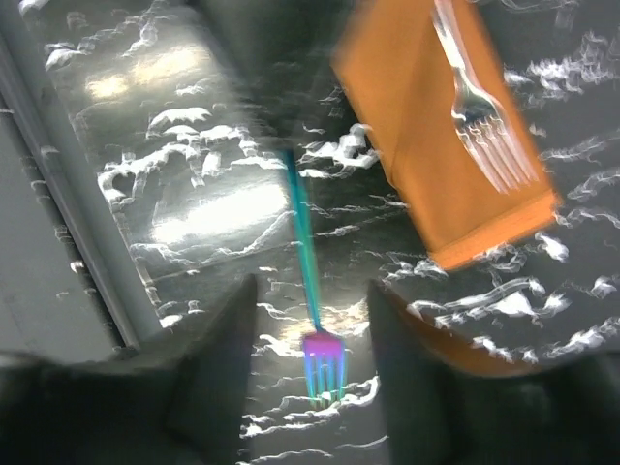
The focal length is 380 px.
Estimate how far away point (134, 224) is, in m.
0.268
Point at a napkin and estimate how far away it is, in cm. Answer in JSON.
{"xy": [392, 70], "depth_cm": 21.7}
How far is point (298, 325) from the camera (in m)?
0.283
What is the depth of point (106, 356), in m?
0.293
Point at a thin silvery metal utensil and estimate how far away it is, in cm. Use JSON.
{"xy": [485, 133], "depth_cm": 23.2}
